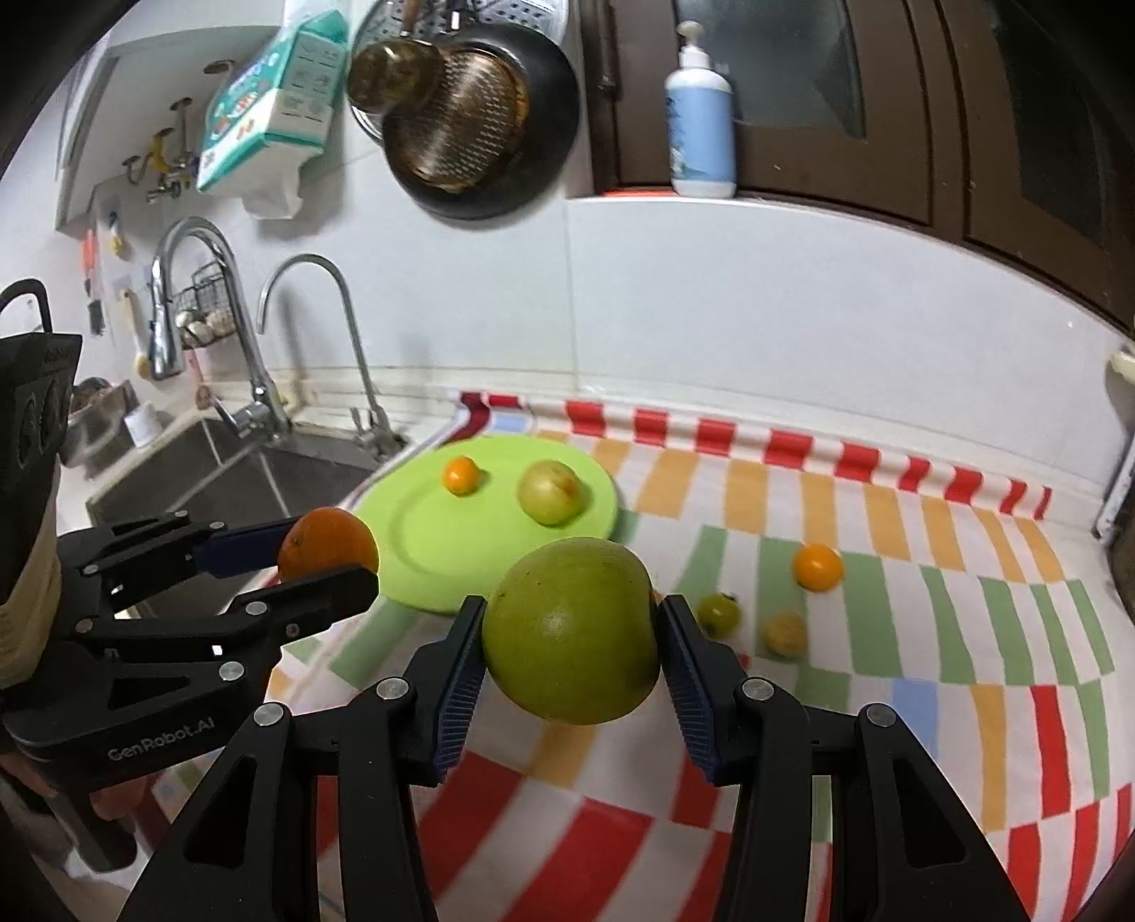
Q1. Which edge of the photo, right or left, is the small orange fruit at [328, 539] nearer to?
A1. Left

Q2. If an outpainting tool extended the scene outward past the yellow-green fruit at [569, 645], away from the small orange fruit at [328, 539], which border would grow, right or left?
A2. Right

